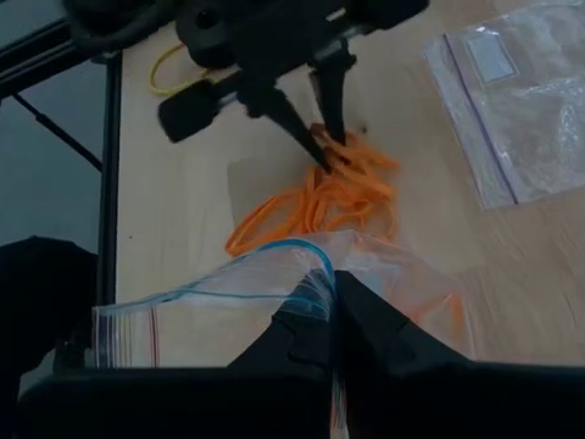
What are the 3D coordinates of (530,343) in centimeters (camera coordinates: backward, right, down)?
(-23.3, 14.1, 7.3)

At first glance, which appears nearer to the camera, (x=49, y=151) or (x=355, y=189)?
(x=355, y=189)

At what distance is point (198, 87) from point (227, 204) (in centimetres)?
11.0

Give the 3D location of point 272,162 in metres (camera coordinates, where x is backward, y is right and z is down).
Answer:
(-0.342, -0.018, -0.049)

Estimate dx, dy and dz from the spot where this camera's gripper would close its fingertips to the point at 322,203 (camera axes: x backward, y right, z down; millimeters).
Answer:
(-199, 14, -32)

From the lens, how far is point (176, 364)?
0.297 metres

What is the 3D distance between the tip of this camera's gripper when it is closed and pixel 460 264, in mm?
184

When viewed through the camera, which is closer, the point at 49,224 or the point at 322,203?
the point at 322,203

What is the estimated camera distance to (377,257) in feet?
0.921

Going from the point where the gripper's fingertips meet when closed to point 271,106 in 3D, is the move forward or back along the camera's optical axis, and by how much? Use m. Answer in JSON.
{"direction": "forward", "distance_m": 0.155}

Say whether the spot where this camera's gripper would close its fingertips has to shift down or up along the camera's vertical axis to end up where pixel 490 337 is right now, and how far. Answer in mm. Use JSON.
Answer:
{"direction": "down", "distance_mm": 53}

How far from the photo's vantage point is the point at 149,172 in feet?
1.261

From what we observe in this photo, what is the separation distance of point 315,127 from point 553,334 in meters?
0.216

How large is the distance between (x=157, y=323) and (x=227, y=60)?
0.261 meters

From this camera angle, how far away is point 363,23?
0.842 feet

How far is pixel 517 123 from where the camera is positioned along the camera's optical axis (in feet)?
0.940

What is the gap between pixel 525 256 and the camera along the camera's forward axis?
0.251m

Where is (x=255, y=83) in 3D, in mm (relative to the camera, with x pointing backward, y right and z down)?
(-255, -24, -88)

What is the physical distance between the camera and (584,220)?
249 mm

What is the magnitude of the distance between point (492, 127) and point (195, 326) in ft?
0.886

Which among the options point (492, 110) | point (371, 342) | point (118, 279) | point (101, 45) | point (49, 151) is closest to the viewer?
point (371, 342)

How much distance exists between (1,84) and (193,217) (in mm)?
383

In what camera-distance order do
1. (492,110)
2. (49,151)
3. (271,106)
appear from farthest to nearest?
(49,151) → (492,110) → (271,106)

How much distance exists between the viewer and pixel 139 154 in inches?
15.69

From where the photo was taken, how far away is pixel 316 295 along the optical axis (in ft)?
0.278

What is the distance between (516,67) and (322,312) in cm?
31.3

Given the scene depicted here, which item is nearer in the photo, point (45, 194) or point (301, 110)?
point (301, 110)
